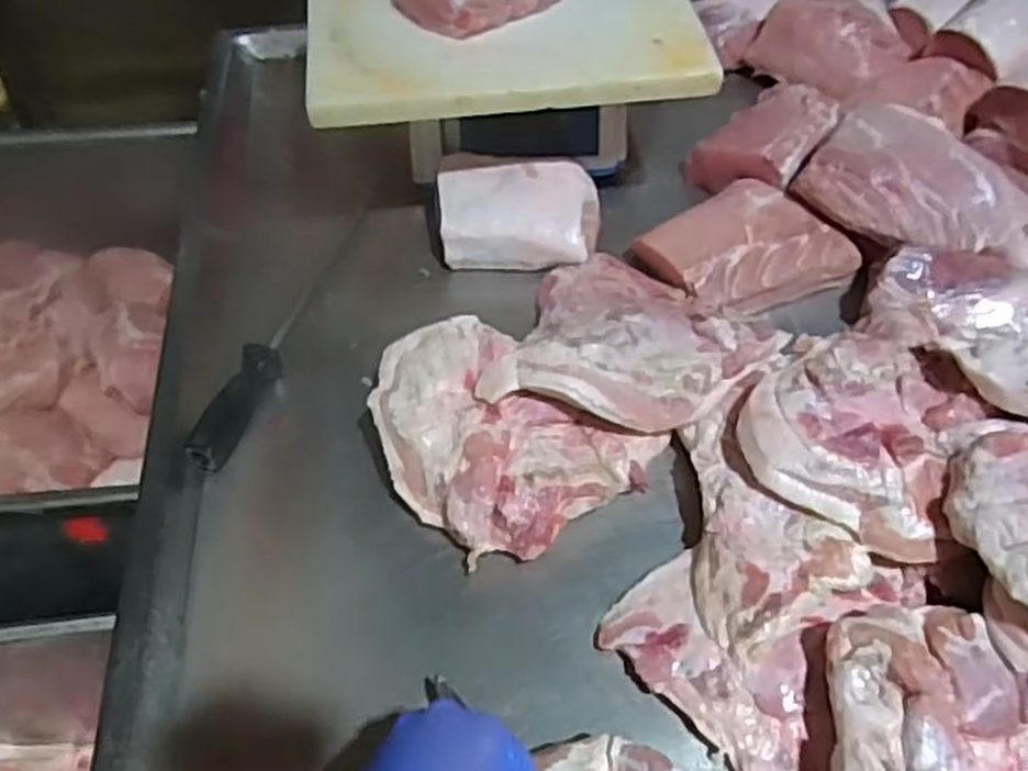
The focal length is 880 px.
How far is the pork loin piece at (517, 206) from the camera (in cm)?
88.6
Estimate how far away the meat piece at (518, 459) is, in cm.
71.6
